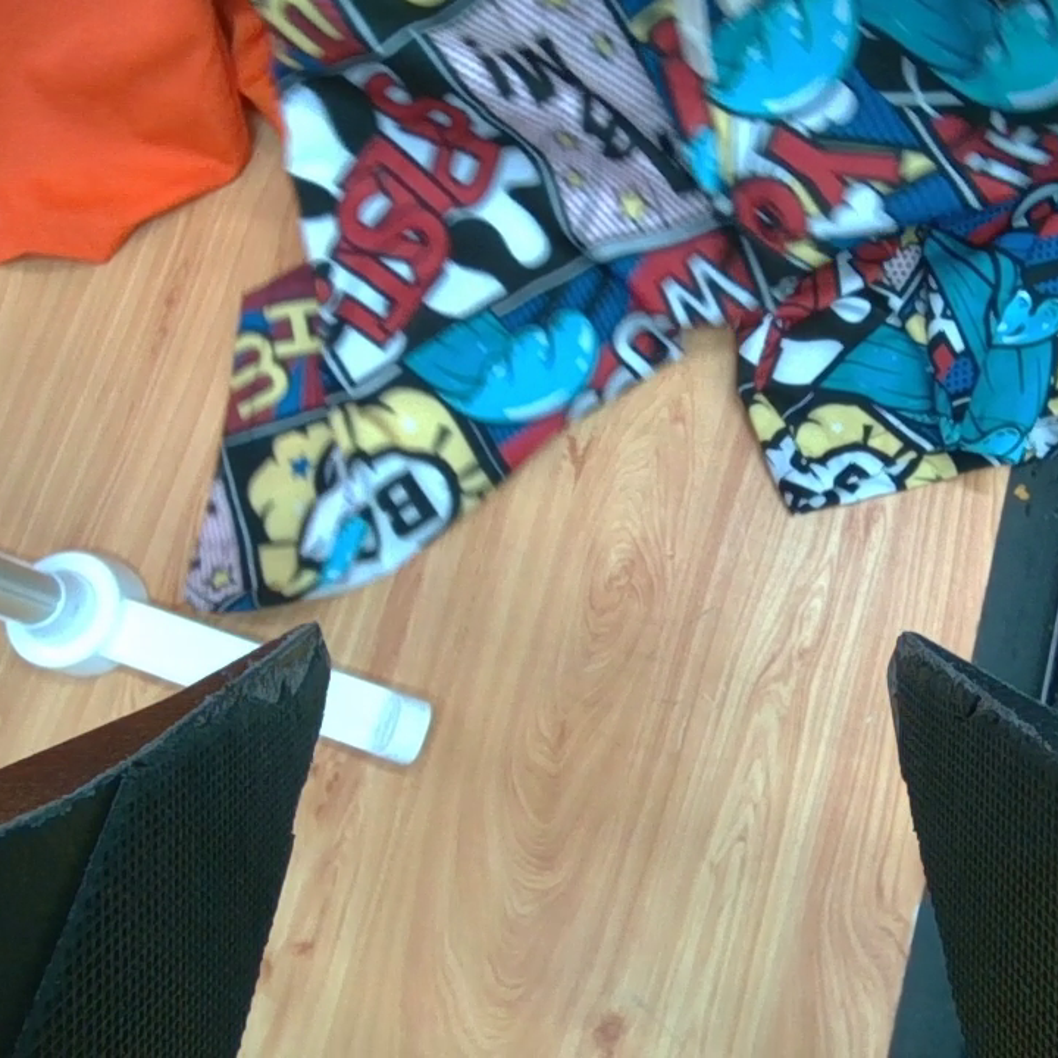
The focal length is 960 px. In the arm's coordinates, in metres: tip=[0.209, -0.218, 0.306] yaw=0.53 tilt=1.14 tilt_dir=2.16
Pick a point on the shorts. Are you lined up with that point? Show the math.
Shorts: at (585, 200)
Spot straight below the gripper: (685, 748)
Error right in the image ≈ -0.044 m
Error up in the image ≈ 0.259 m
Image right, in the arm's axes = (cos(yaw), sin(yaw)) = (cos(0.53), sin(0.53)) = (0.863, 0.506)
Image up, in the arm's axes = (-sin(yaw), cos(yaw)) = (-0.506, 0.863)
Move = error right × image right + error up × image up = -0.044 × (0.863, 0.506) + 0.259 × (-0.506, 0.863) = (-0.169, 0.201) m
Target = tip + move = (0.209, -0.218) + (-0.169, 0.201) = (0.040, -0.017) m
Distance to move = √((-0.169)² + 0.201²) = 0.263 m
Lined up (within 0.02 m)? 0.263 ≥ 0.02, so no
